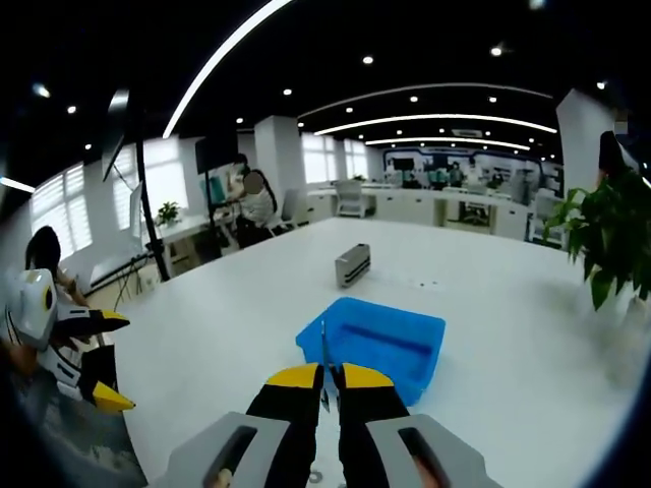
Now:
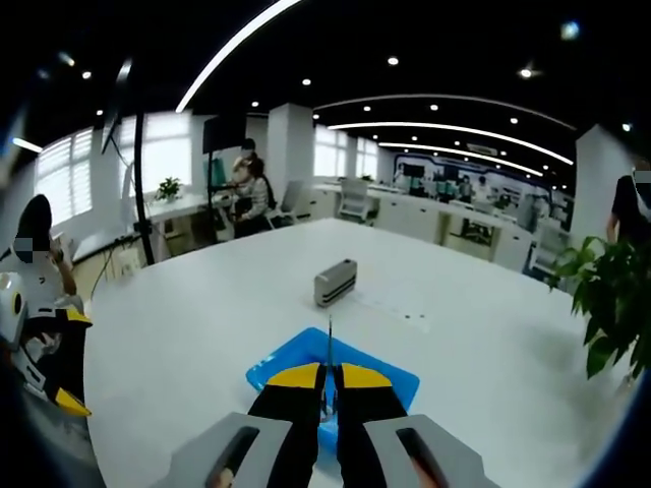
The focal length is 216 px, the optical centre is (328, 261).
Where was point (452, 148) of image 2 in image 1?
[437, 137]
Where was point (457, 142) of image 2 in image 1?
[441, 130]
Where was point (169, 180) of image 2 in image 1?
[167, 205]
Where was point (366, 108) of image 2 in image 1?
[348, 109]
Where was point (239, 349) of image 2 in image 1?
[277, 331]
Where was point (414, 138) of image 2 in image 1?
[399, 132]
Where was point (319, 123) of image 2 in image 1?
[305, 131]
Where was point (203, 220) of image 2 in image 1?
[207, 239]
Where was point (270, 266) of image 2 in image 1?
[287, 263]
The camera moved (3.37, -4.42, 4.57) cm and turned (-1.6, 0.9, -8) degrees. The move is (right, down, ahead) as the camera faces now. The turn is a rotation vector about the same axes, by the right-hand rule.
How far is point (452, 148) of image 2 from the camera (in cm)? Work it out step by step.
Match in image 1: (437, 137)
Lens distortion: too large to triangulate
Estimated depth ≈ 437.6 cm
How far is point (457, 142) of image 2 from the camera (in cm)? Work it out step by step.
Match in image 1: (441, 130)
Lens distortion: too large to triangulate
Estimated depth ≈ 422.6 cm
